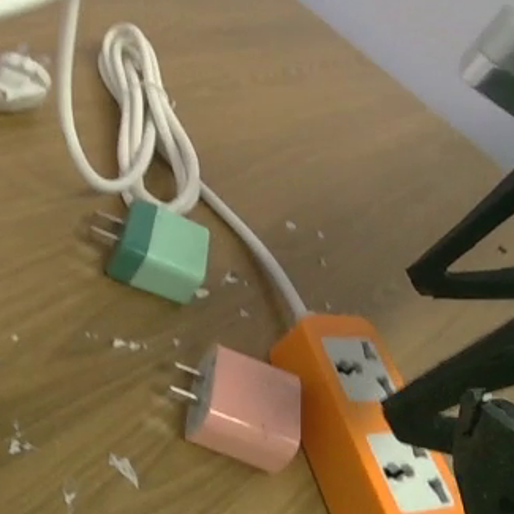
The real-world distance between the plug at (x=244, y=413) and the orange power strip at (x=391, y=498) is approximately 6.8 centimeters.
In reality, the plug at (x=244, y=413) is 5.0 centimeters wide.
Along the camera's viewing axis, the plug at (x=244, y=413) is 25.5 centimeters out.
